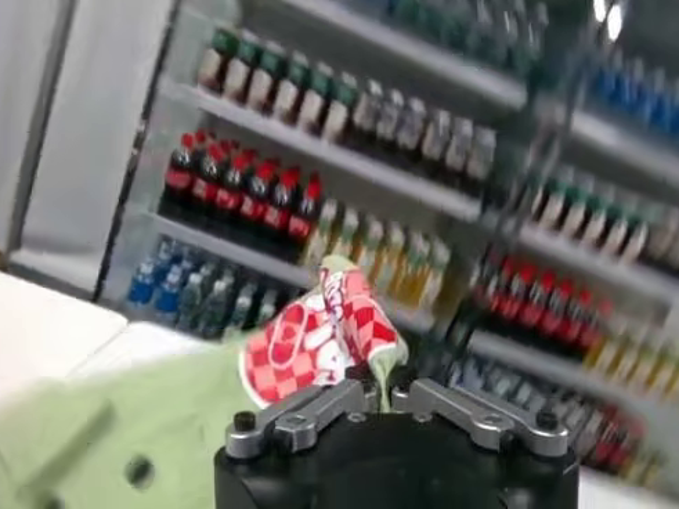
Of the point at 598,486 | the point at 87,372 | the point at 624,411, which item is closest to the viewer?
the point at 87,372

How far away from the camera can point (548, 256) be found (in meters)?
1.65

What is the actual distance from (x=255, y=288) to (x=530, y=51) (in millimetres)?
1079

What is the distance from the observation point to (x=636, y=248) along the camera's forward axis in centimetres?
138.5

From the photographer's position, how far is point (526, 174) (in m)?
1.19

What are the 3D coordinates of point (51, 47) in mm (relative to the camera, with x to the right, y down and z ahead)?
(-1092, -784, 1765)

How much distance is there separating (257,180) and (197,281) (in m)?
0.34

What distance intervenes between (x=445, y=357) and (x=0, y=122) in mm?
1926

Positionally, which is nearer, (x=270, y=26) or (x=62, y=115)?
(x=270, y=26)

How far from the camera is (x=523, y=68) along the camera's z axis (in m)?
1.30

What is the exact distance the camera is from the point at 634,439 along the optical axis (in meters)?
1.48

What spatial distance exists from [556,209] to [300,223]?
2.516 ft

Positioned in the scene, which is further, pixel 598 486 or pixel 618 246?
pixel 618 246

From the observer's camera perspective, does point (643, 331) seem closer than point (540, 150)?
No

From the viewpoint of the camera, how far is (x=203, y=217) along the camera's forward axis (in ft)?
4.33

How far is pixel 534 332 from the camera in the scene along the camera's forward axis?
1426 millimetres

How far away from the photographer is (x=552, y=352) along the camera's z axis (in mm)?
1436

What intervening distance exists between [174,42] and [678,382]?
182.0cm

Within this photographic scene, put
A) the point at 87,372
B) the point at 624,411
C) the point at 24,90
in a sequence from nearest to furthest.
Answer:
the point at 87,372, the point at 624,411, the point at 24,90

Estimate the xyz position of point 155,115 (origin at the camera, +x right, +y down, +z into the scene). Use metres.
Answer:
(-0.466, -0.352, 1.173)

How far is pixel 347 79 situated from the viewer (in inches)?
50.18

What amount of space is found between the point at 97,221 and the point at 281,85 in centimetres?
111.9

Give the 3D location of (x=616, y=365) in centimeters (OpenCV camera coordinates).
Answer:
(89.5, 36.0, 143.3)
